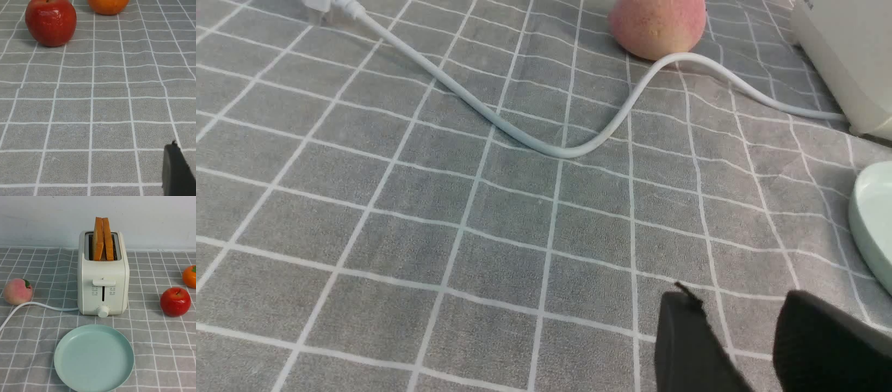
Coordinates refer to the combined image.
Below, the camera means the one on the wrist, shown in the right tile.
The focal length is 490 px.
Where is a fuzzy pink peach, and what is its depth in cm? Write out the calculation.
Location: (658, 27)
Edge pixels: (610, 30), (704, 30)
Span in the image = 704 − 610 = 94 px
True span ≈ 7.5 cm
Distance = focal length × true span / span in the image = 490 × 7.5 / 94 = 39.1 cm
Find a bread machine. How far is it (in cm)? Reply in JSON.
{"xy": [849, 55], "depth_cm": 44.5}
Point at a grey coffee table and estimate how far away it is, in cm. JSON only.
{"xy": [413, 218], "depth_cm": 23.3}
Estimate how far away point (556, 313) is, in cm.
21.8
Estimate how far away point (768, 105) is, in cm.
42.6
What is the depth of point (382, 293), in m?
0.204
